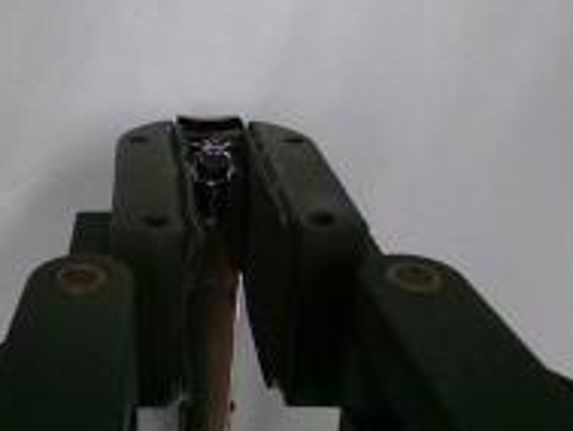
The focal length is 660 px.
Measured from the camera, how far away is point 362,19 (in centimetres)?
12.6

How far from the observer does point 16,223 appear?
0.108 metres

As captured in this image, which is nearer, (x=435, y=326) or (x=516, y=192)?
(x=435, y=326)

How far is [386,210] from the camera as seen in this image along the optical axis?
0.421ft

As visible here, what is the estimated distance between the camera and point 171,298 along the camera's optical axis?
73mm

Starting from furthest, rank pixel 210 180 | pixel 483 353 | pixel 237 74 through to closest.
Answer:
pixel 237 74, pixel 210 180, pixel 483 353

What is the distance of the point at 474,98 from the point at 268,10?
4.4 cm

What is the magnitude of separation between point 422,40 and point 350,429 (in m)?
0.079

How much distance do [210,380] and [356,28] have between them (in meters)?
0.069

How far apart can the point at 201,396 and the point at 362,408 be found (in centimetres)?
3.8

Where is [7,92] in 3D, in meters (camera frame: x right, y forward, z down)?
(-0.048, 0.106, -0.021)

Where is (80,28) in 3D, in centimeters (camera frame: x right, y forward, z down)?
(-3.6, 11.0, -3.3)

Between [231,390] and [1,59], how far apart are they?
0.070 metres

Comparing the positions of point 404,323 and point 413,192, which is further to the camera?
point 413,192

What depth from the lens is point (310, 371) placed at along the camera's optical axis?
0.265 feet

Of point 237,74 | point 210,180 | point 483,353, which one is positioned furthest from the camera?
point 237,74

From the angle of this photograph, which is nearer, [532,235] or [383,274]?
[383,274]

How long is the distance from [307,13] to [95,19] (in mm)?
39

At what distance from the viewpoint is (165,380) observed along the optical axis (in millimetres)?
75

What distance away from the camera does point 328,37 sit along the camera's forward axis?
0.124 metres

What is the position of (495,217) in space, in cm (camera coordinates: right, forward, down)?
(3.9, 13.5, 0.0)

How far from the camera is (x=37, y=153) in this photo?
0.108m

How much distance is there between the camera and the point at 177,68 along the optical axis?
0.115 meters
